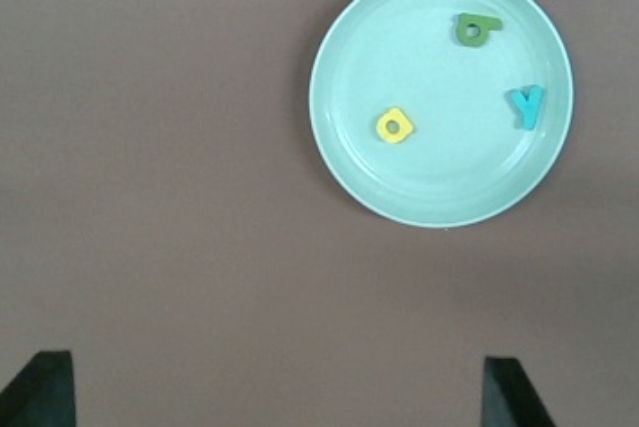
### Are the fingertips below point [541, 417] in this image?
no

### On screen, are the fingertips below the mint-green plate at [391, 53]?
yes

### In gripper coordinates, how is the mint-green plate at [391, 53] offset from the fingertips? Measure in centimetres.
right 6.1 centimeters / up 6.6 centimeters / forward 38.3 centimeters

